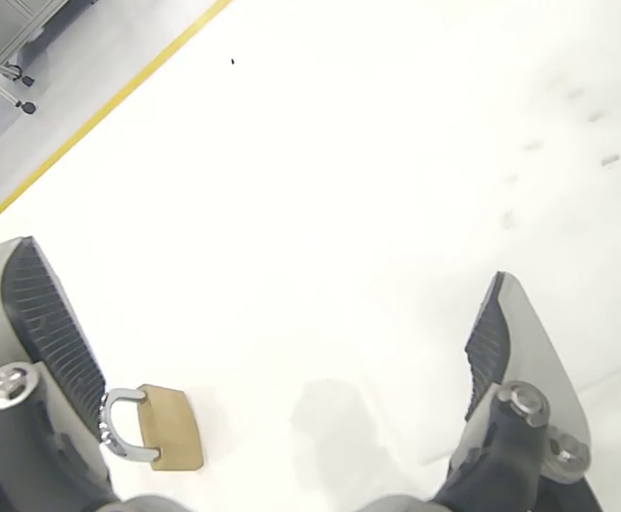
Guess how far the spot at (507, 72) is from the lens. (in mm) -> Around 241 millimetres.
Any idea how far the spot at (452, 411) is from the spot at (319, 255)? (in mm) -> Around 106 millimetres.
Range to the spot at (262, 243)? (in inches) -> Around 10.7 inches.
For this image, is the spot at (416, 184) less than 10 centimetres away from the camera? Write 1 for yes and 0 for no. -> 0
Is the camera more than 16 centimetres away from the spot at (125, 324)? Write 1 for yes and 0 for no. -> 1
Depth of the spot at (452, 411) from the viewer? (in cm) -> Around 19.3 centimetres.
